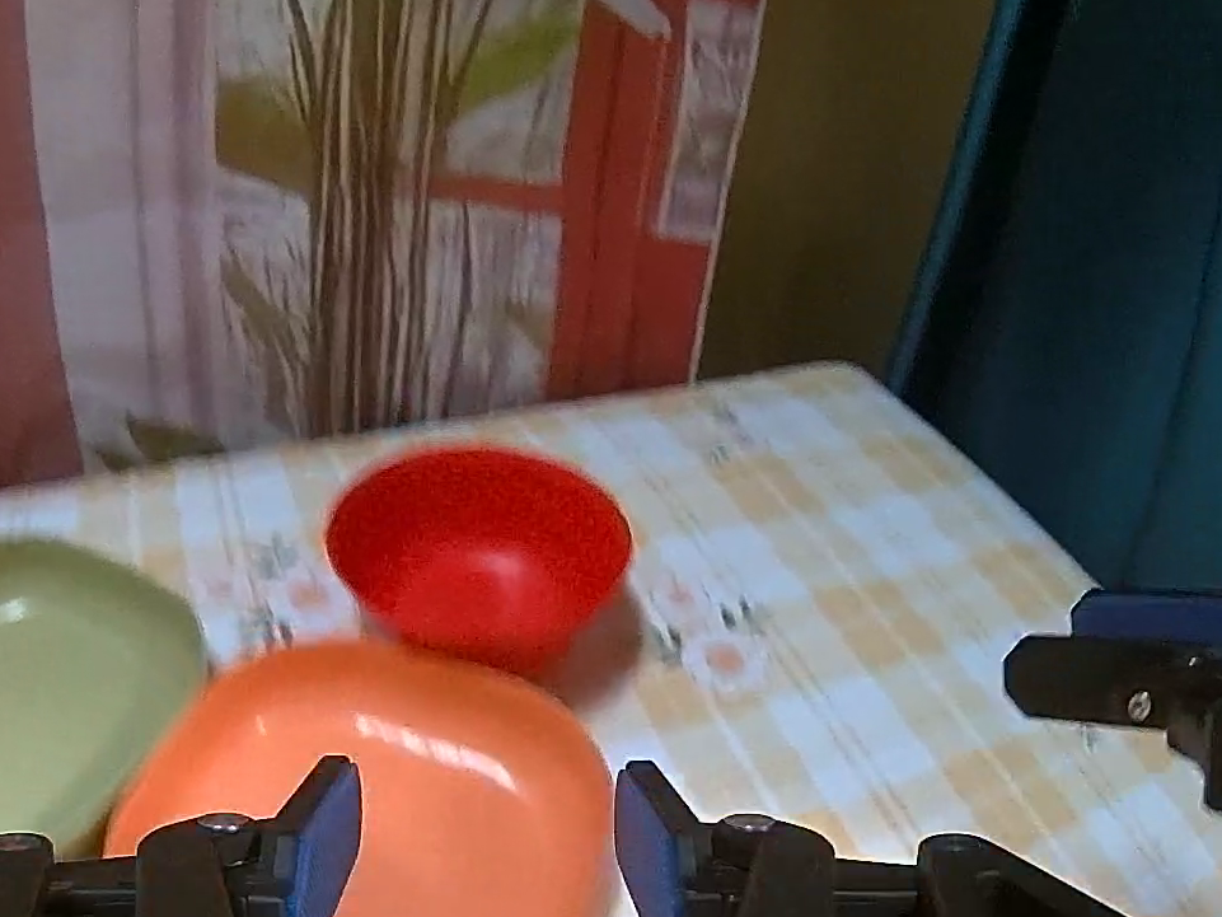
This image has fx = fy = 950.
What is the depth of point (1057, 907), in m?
0.07
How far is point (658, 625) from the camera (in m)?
0.41
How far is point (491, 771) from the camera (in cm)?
33.0
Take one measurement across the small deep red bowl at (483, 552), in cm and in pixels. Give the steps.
True size ≈ 11.5 cm
Edges: (333, 511), (615, 589)
Apparent size = √((615 - 333)² + (589 - 511)²) = 293 px
